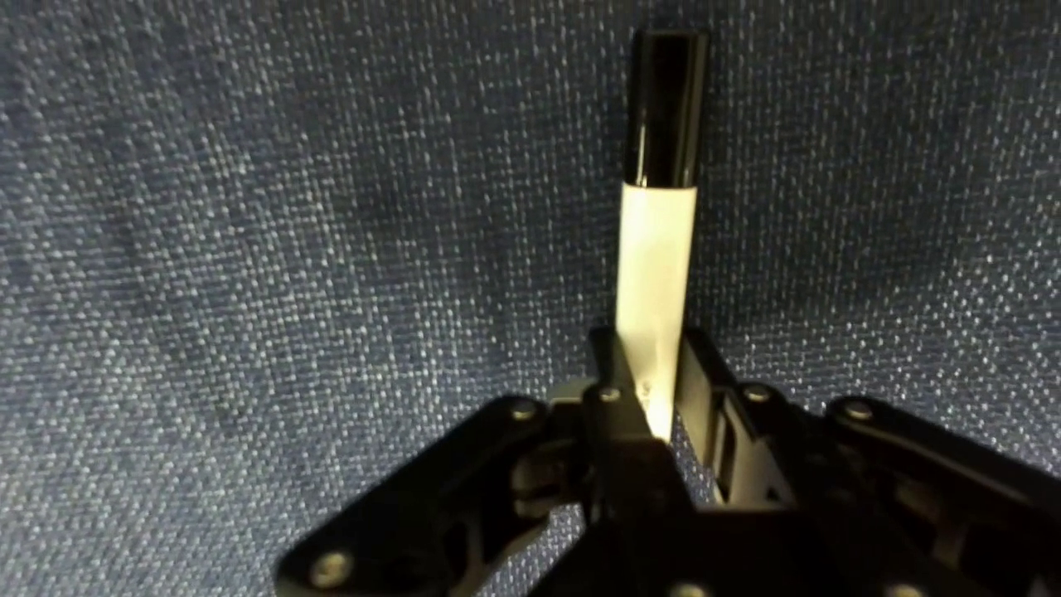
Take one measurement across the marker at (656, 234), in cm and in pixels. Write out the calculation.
Actual span ≈ 1.7 cm
Endpoints: (620, 231), (691, 237)
Apparent span = sqrt((691 - 620)^2 + (237 - 231)^2) = 71 px
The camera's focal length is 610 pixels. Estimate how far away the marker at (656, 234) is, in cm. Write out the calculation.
Distance = focal length * actual span / apparent span = 610 * 1.7 / 71 = 14.6 cm
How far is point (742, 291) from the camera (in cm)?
16.2
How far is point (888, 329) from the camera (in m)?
0.17
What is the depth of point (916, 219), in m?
0.15
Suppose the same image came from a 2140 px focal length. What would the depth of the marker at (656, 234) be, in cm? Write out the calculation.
Distance = focal length * actual span / apparent span = 2140 * 1.7 / 71 = 51.2 cm
